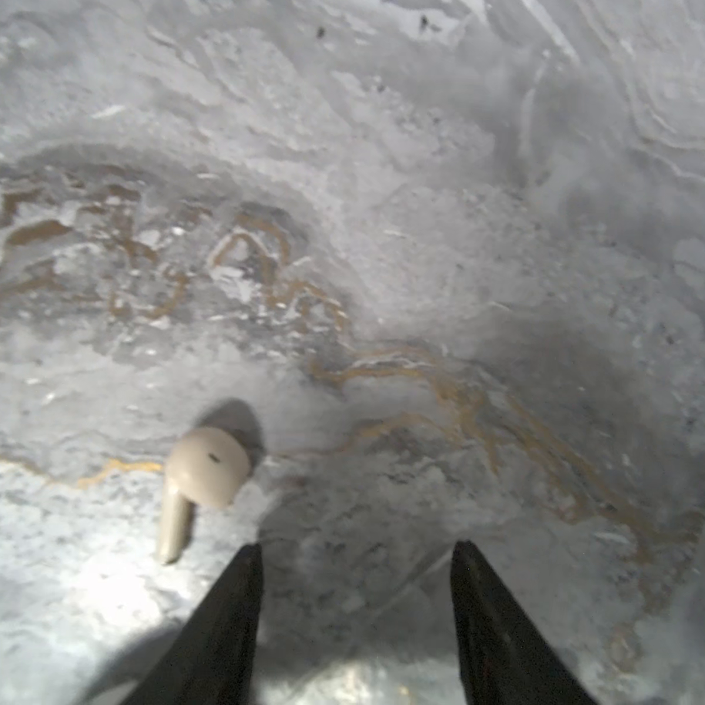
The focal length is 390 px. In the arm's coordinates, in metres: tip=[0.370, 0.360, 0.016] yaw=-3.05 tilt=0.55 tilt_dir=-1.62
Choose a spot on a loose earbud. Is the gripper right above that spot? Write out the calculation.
Loose earbud: pixel (204, 470)
Going straight down, the gripper lands at: (353, 555)
Gap right in the image ~ -0.036 m
Gap up in the image ~ 0.021 m
Image right, in the arm's axes = (cos(yaw), sin(yaw)) = (cos(-3.05), sin(-3.05)) = (-0.996, -0.091)
Image up, in the arm's axes = (-sin(yaw), cos(yaw)) = (0.091, -0.996)
Move = gap right * image right + gap up * image up = -0.036 * (-0.996, -0.091) + 0.021 * (0.091, -0.996) = (0.038, -0.018) m
Goal = tip + move = (0.370, 0.360) + (0.038, -0.018) = (0.408, 0.342) m
Length of the move = sqrt(0.038**2 + (-0.018)**2) = 0.042 m
Lined up (within 0.02 m)? 0.042 >= 0.02, so no
